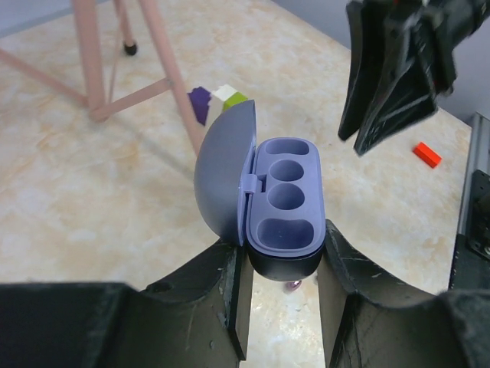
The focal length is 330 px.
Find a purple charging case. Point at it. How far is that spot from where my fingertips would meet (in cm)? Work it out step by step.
Where the fingertips would meet: pixel (284, 227), depth ≈ 14.9 cm
Purple charging case: pixel (259, 193), depth ≈ 11.9 cm
Forward = object depth - fingertip depth = 11.9 - 14.9 = -3.0 cm
Right of the fingertips ≈ -0.9 cm
Down from the fingertips ≈ -1.6 cm
Total distance = sqrt(forward^2 + right^2 + down^2) = sqrt((-3.0)^2 + (-0.9)^2 + (-1.6)^2) = 3.5 cm
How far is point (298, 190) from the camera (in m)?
0.122
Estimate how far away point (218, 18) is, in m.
0.647
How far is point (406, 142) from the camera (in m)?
0.622
